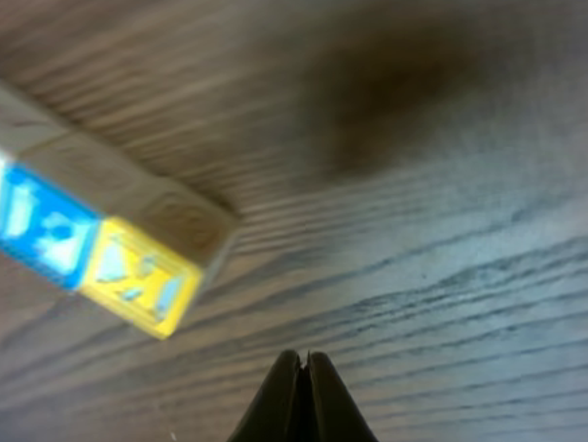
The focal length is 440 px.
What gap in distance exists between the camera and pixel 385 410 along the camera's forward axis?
161mm

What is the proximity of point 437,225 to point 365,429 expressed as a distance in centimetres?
7.4

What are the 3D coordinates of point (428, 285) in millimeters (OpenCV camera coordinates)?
(41, 20, 133)

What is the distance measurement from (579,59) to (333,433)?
0.314 feet

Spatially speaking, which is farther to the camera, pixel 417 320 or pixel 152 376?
pixel 152 376

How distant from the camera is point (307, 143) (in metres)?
0.12

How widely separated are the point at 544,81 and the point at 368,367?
10.5cm

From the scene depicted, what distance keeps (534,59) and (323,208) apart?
0.07 m

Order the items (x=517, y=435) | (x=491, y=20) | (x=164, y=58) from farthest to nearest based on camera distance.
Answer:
(x=517, y=435), (x=164, y=58), (x=491, y=20)

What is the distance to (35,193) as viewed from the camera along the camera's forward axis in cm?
11.7

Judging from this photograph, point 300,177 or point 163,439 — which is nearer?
point 300,177

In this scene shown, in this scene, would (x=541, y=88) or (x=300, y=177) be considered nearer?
(x=541, y=88)

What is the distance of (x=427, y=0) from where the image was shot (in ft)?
0.33

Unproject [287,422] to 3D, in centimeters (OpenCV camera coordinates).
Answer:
(-0.1, 2.9, 6.4)

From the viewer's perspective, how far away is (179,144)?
13.3 cm

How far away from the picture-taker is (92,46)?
0.413ft

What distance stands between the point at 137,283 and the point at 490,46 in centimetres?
10.9

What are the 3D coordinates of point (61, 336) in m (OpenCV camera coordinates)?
(-0.102, 0.050, 0.192)

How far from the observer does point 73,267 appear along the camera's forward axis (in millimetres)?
125

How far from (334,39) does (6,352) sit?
208mm

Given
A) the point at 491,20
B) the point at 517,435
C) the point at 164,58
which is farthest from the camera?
the point at 517,435

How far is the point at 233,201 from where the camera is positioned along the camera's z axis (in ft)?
0.45

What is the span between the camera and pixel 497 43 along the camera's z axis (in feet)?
0.33
